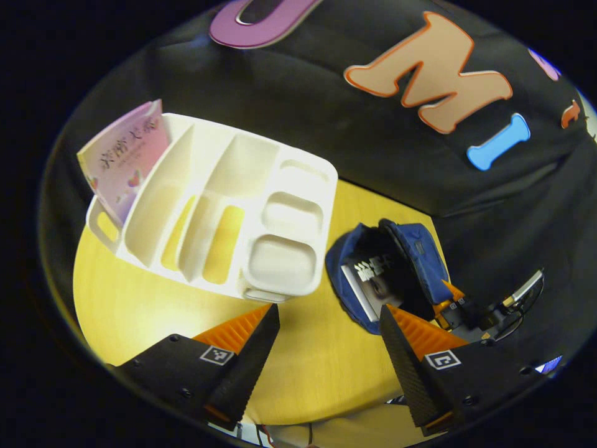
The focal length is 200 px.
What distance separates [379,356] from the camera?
1.168 feet

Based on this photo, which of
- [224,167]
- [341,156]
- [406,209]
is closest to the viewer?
[224,167]

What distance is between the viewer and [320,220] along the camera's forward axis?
0.291m

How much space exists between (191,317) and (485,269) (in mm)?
992

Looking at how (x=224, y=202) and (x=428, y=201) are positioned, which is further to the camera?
(x=428, y=201)

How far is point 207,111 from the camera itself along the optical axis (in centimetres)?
35.7

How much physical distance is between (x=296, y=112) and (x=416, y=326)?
44.4cm

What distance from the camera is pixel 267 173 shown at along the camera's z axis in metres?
0.358

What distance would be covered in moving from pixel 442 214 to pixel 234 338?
887 millimetres

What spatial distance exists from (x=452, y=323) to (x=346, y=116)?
516mm

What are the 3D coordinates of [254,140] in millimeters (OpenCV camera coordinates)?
(-78, -152, 295)

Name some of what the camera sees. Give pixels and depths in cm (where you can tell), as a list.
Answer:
- blue schoolbag (352, 292): 39.4 cm
- white bookshelf (228, 212): 42.2 cm
- pink book (124, 155)

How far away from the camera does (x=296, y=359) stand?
0.997ft

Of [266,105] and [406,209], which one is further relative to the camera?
[406,209]

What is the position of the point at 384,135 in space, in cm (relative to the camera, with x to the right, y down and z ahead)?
(19.1, -24.0, 39.1)

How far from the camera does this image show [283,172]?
0.302m

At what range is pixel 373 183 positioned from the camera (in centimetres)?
57.9

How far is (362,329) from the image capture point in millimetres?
385
